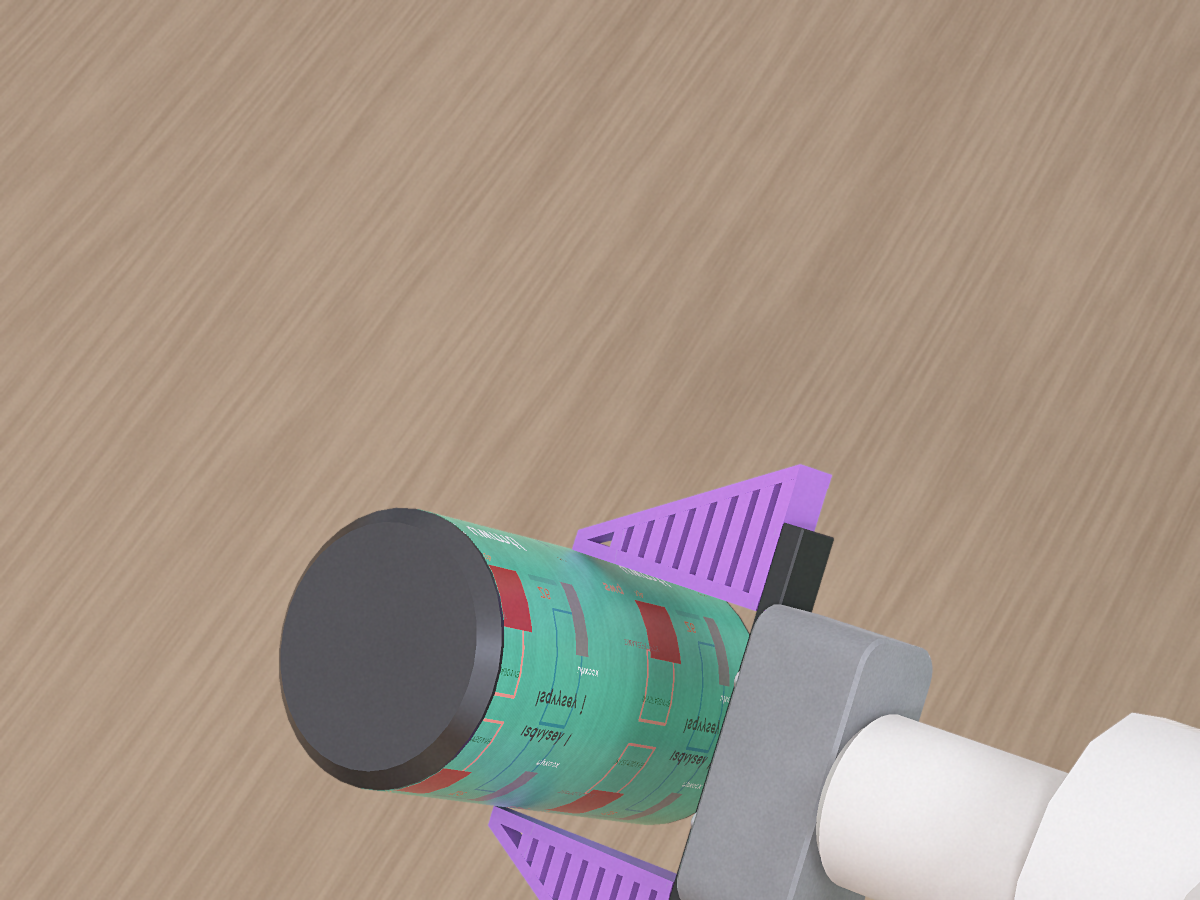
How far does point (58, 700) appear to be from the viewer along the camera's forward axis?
2.06 meters

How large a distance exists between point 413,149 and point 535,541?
173.8 centimetres

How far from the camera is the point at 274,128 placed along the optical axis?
2423mm

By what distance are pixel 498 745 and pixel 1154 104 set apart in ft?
6.09

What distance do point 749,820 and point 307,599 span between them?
0.384 ft

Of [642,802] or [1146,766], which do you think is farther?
[642,802]

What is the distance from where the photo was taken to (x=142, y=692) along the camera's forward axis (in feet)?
6.78

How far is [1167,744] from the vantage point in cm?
59.3

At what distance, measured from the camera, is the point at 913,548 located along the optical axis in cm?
212.6

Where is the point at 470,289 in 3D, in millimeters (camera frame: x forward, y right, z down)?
(2302, -104, -129)

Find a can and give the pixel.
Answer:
(505, 671)

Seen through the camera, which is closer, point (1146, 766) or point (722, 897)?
point (1146, 766)

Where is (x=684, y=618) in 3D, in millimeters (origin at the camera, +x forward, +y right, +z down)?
(717, 21, 42)

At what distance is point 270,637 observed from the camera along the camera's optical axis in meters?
2.09

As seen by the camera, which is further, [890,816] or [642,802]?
[642,802]

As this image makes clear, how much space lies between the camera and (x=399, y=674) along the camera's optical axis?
0.66 meters

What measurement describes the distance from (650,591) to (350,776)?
96mm

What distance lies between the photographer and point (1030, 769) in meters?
0.62
